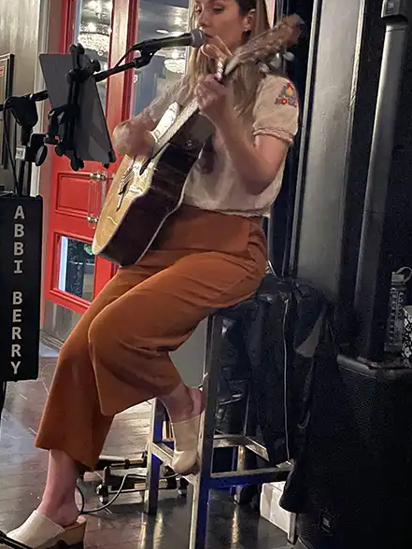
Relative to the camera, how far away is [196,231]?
192 cm

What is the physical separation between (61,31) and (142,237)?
9.66ft

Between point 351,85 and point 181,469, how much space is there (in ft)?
3.62

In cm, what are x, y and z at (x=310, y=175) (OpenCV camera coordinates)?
(30, -29, 221)

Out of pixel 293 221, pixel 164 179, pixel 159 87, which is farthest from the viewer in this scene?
pixel 159 87

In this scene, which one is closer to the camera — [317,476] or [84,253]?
[317,476]

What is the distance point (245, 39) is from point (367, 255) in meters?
0.62

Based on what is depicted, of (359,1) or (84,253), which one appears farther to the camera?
(84,253)

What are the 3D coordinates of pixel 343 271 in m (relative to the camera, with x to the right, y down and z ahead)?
(0.36, -0.01, 2.01)

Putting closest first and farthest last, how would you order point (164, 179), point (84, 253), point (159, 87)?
point (164, 179), point (159, 87), point (84, 253)

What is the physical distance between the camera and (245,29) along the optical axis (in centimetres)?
188

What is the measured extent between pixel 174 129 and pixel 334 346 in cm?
70

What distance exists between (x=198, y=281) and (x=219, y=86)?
48 cm

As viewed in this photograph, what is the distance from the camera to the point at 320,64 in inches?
84.9

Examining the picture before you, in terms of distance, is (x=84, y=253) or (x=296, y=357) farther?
(x=84, y=253)

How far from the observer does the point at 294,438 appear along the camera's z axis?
2091 millimetres

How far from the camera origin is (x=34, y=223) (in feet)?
5.76

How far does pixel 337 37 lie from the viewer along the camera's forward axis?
2085 millimetres

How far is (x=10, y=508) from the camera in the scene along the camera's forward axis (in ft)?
7.50

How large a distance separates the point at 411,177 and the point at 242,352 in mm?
647

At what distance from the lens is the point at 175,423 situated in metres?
2.02

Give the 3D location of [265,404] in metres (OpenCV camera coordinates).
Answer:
(0.16, 0.36, 2.10)

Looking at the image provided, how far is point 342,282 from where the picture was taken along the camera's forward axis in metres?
2.01
